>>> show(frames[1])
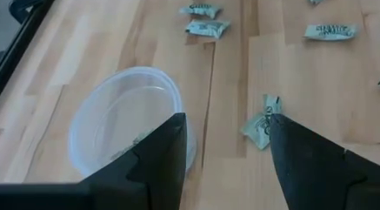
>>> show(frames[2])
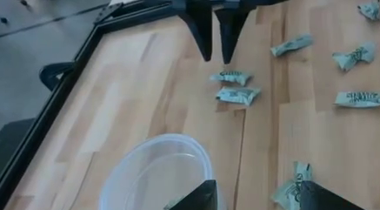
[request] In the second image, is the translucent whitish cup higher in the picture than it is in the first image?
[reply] no
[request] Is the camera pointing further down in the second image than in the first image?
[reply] no
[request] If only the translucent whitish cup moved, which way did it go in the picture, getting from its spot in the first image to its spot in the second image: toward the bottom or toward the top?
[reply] toward the bottom
